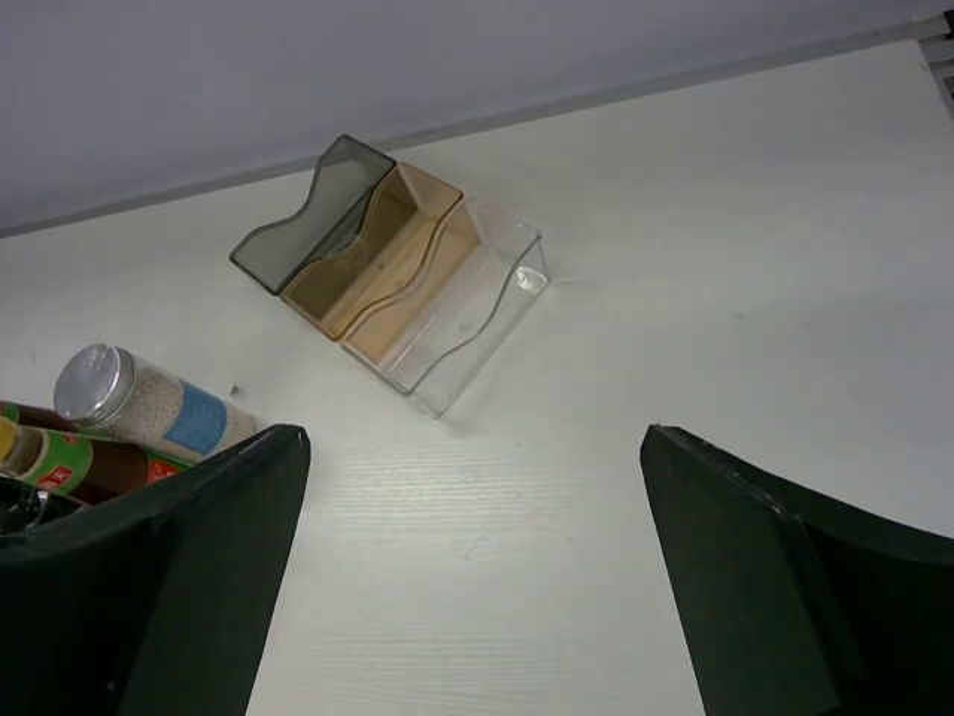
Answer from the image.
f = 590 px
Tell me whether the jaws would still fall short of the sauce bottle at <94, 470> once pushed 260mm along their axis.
nope
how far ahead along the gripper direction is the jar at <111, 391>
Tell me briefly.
151mm from the fingertips.
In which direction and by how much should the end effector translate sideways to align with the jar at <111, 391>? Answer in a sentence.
That's 240mm left.
